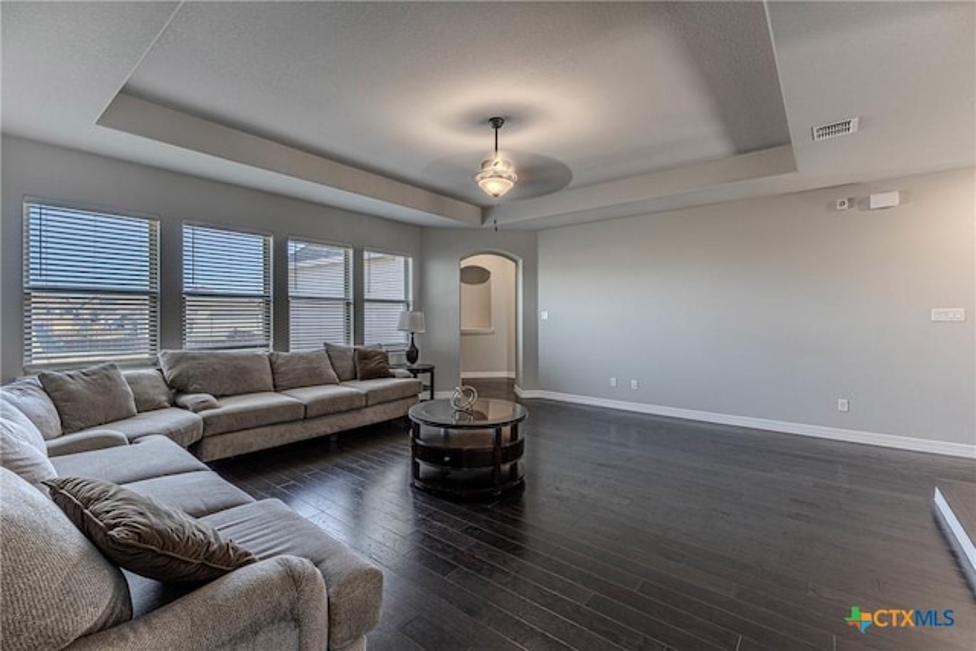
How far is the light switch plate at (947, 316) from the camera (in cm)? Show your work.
Endpoints: (930, 314), (965, 314)
True size ≈ 32.0 cm
Apparent size = 965 − 930 = 35 px
Focal length ≈ 440 px
Depth = focal length × true size / apparent size = 440 × 32.0 / 35 = 402.3 cm
